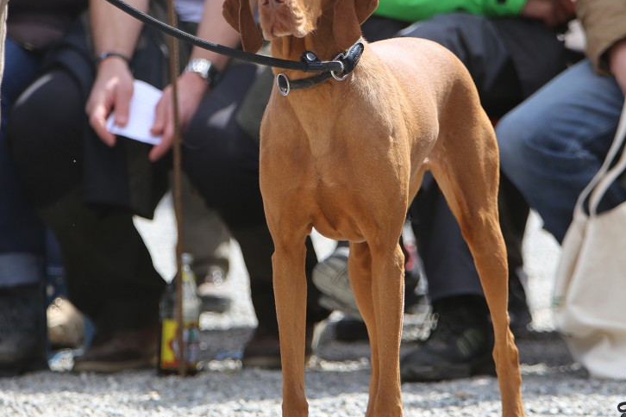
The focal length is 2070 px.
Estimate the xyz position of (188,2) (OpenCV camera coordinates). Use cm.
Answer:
(-59, -99, 988)

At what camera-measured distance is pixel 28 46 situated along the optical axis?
9493 millimetres

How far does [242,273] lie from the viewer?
15574 millimetres

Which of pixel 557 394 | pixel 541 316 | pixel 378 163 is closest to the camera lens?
pixel 378 163

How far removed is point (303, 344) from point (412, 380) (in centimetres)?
299

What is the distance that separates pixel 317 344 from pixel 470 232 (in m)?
3.96

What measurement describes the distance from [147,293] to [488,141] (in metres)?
3.21

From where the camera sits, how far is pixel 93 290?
9263 millimetres

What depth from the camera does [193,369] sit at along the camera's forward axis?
8881 millimetres

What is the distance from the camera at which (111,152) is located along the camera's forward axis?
8.96m

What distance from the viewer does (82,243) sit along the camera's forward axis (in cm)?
914

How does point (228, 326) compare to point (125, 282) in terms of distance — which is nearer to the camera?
point (125, 282)

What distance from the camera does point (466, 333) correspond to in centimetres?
875

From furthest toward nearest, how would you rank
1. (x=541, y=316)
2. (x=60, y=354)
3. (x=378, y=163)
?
(x=541, y=316)
(x=60, y=354)
(x=378, y=163)

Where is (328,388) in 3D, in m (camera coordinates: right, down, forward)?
(0.06, 0.73, 8.35)

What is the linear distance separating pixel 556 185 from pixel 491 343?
2.40ft

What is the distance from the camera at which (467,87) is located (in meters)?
6.54

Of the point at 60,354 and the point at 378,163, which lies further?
the point at 60,354

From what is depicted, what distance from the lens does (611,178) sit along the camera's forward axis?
8.30m

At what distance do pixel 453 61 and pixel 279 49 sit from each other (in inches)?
44.1

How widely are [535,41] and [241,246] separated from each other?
1.65 m

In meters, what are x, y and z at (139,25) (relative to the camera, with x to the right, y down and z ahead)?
(-0.79, -0.84, 9.45)
